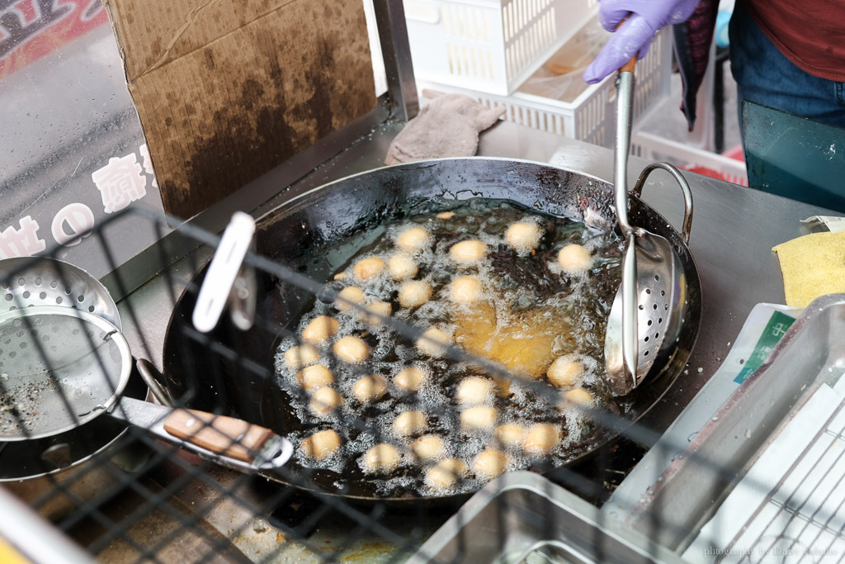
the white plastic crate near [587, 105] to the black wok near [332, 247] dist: 0.58 m.
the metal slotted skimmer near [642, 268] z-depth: 1.10 m.
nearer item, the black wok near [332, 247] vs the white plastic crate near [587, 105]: The black wok.
